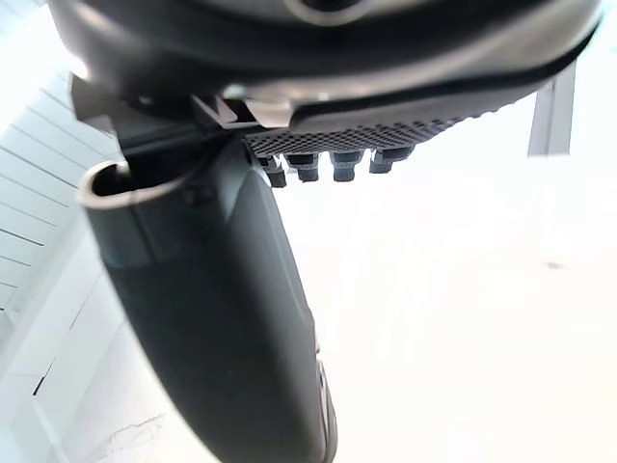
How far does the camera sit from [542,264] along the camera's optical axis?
709 millimetres

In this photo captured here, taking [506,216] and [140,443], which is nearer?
[506,216]

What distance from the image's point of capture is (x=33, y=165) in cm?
161.4

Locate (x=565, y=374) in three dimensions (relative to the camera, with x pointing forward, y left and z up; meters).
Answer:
(0.590, -0.510, -0.281)

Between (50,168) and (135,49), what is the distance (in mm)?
2245

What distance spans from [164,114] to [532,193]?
98.6 centimetres

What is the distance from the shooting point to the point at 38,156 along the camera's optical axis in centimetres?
162.2

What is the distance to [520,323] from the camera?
673 mm

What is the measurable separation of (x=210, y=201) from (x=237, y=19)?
2.9cm

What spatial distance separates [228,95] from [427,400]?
0.811 metres

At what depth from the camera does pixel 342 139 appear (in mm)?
81

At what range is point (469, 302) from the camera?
75.0 cm

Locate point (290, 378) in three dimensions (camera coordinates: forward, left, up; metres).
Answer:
(0.066, 0.005, -0.032)

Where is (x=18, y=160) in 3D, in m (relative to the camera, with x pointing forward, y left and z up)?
(1.561, 1.610, 0.413)

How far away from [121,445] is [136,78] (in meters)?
1.502

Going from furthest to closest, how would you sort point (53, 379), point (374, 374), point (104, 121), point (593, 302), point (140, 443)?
1. point (53, 379)
2. point (140, 443)
3. point (374, 374)
4. point (593, 302)
5. point (104, 121)

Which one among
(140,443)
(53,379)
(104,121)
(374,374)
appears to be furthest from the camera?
(53,379)

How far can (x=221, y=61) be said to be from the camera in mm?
49

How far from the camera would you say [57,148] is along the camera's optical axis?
66.12 inches

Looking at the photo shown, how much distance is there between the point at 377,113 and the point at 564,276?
83.7cm

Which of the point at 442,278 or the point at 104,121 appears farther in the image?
the point at 442,278

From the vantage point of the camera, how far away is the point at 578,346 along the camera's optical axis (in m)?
0.601
